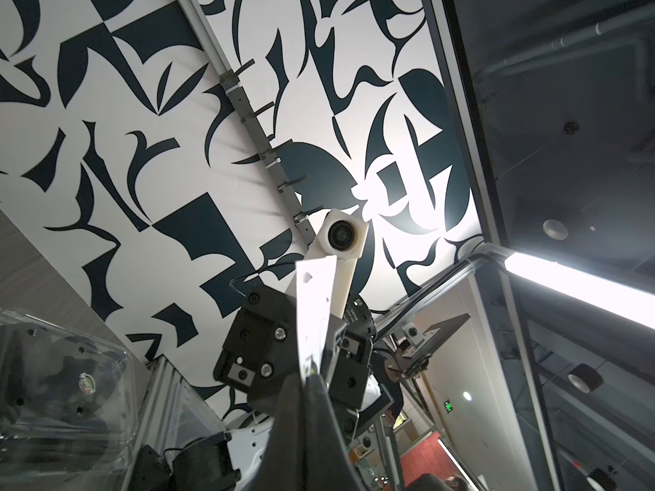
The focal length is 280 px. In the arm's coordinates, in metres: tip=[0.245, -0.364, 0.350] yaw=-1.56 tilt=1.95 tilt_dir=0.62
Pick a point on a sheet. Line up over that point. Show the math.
Sheet: pixel (313, 313)
Going straight down, the gripper lands at: (298, 391)
Offset right in the image ~ -0.017 m (as if seen from straight overhead; perspective puts the point's pixel right of the landing spot)
Offset up in the image ~ -0.003 m
Image right, in the arm's axes = (cos(yaw), sin(yaw)) = (cos(-1.56), sin(-1.56)) = (0.011, -1.000)
Image up, in the arm's axes = (-sin(yaw), cos(yaw)) = (1.000, 0.011)
Move = offset right * image right + offset up * image up = -0.017 * (0.011, -1.000) + (-0.003) * (1.000, 0.011) = (-0.003, 0.017) m
Goal = tip + move = (0.245, -0.364) + (-0.003, 0.017) = (0.242, -0.347) m
Length of the move = sqrt((-0.003)**2 + 0.017**2) = 0.017 m
Lined up to begin with (within 0.02 m)? 0.017 < 0.02, so yes
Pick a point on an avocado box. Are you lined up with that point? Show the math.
Avocado box: pixel (25, 394)
Going straight down, the gripper lands at: (298, 391)
Offset right in the image ~ -0.107 m
Offset up in the image ~ 0.184 m
Image right, in the arm's axes = (cos(yaw), sin(yaw)) = (cos(-1.56), sin(-1.56)) = (0.011, -1.000)
Image up, in the arm's axes = (-sin(yaw), cos(yaw)) = (1.000, 0.011)
Move = offset right * image right + offset up * image up = -0.107 * (0.011, -1.000) + 0.184 * (1.000, 0.011) = (0.183, 0.109) m
Goal = tip + move = (0.245, -0.364) + (0.183, 0.109) = (0.428, -0.255) m
Length of the move = sqrt(0.183**2 + 0.109**2) = 0.213 m
Lined up (within 0.02 m)? 0.213 >= 0.02, so no
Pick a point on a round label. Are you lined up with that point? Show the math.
Round label: pixel (88, 384)
Going straight down, the gripper lands at: (298, 391)
Offset right in the image ~ -0.095 m
Offset up in the image ~ 0.258 m
Image right, in the arm's axes = (cos(yaw), sin(yaw)) = (cos(-1.56), sin(-1.56)) = (0.011, -1.000)
Image up, in the arm's axes = (-sin(yaw), cos(yaw)) = (1.000, 0.011)
Move = offset right * image right + offset up * image up = -0.095 * (0.011, -1.000) + 0.258 * (1.000, 0.011) = (0.257, 0.098) m
Goal = tip + move = (0.245, -0.364) + (0.257, 0.098) = (0.502, -0.266) m
Length of the move = sqrt(0.257**2 + 0.098**2) = 0.275 m
Lined up (within 0.02 m)? 0.275 >= 0.02, so no
